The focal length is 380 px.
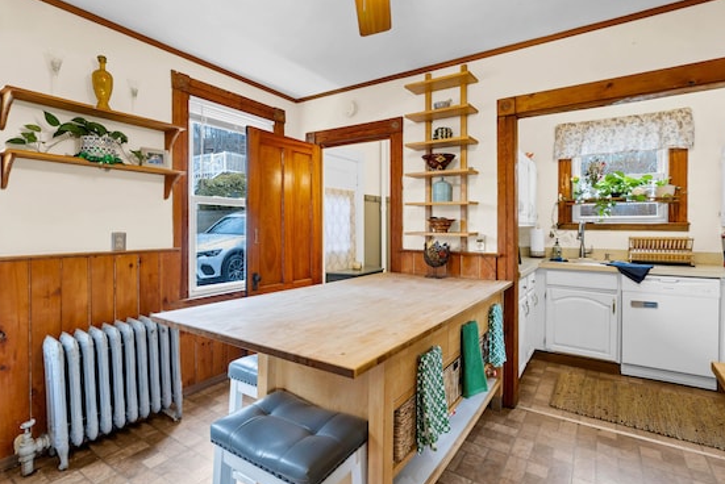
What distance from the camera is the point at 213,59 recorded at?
115 inches

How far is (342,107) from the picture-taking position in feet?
11.3

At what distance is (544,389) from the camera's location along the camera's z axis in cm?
295

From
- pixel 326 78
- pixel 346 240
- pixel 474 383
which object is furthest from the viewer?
pixel 346 240

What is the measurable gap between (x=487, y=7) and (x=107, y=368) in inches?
118

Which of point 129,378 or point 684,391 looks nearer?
point 129,378

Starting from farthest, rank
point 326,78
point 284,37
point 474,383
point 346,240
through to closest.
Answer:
point 346,240 → point 326,78 → point 284,37 → point 474,383

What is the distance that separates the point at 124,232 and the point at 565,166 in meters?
4.09

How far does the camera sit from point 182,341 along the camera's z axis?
2.88m

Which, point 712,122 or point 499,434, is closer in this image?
point 499,434

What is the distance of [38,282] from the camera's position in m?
2.16

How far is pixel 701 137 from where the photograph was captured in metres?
3.28

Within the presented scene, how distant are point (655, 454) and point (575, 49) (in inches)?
98.2

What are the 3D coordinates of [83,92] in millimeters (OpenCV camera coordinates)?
(-1688, -909, 2336)

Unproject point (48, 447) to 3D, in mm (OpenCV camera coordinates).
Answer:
(-1711, 1121, 2156)

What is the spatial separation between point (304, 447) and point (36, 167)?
2167mm

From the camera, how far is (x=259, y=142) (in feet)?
9.97

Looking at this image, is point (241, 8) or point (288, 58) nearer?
point (241, 8)

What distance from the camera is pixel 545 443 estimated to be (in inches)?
87.4

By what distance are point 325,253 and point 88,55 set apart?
2.52 metres

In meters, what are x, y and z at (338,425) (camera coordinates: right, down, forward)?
(-0.08, 0.63, 1.31)

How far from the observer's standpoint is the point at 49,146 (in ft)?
7.22

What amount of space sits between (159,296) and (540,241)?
355 centimetres
